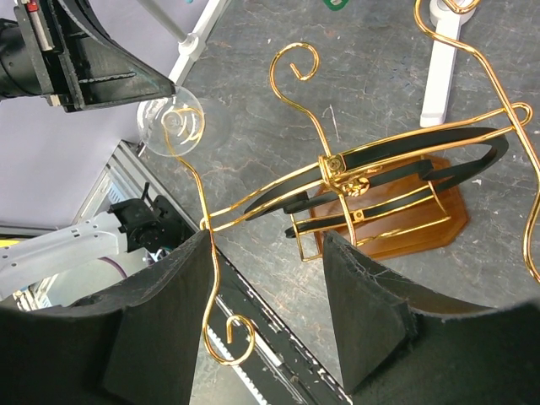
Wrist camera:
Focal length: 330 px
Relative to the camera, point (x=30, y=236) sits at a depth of 30.8 inches.
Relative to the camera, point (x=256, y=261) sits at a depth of 23.0 inches.
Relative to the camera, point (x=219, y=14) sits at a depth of 28.4 inches.
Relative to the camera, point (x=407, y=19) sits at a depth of 20.2 inches.
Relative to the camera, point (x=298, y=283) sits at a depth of 21.3 inches.
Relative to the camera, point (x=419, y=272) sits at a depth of 18.0 inches.
